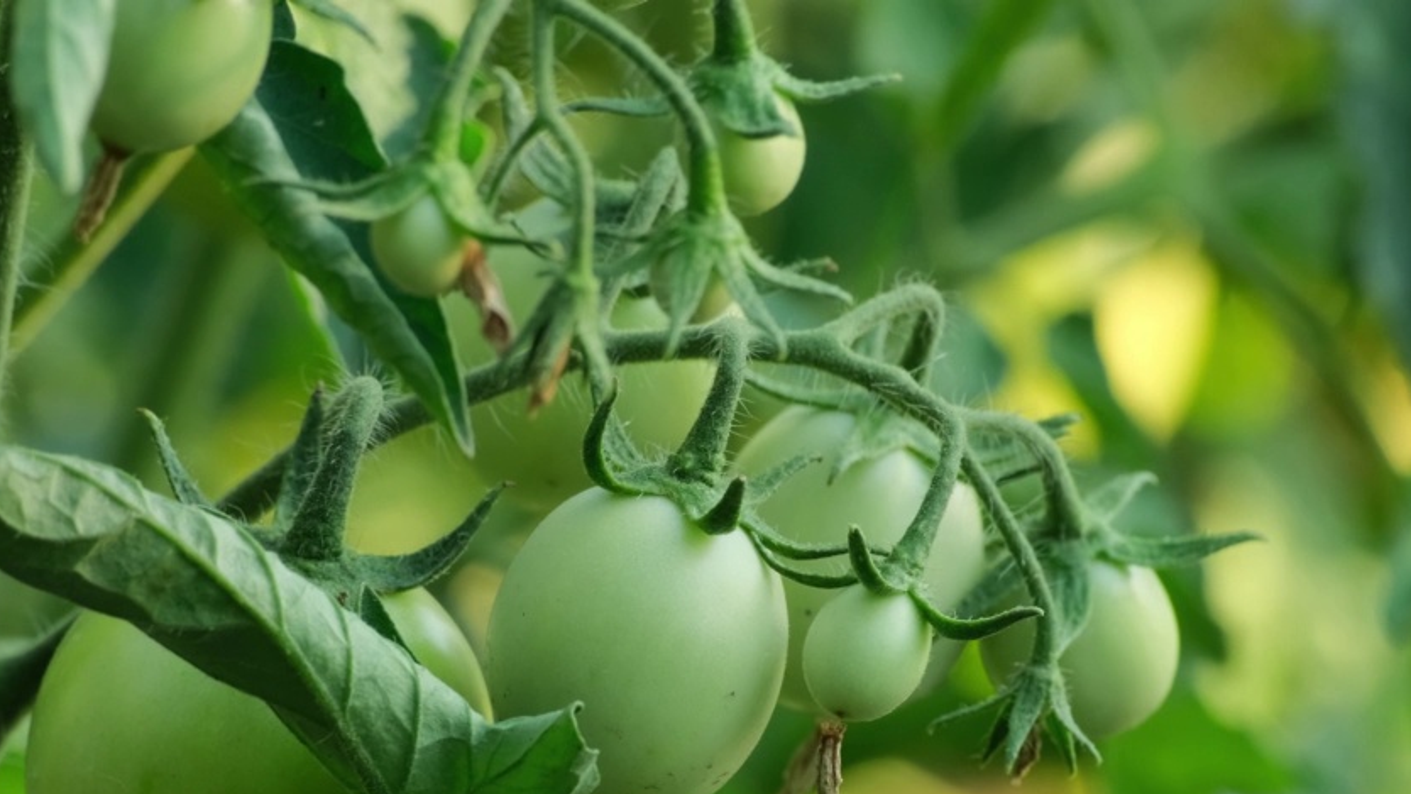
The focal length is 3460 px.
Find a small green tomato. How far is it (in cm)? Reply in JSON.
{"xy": [1107, 649], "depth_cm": 41.7}
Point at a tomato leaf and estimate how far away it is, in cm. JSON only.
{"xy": [261, 640], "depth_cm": 35.2}
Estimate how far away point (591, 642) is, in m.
0.378
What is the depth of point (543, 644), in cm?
38.0
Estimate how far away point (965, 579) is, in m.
0.411
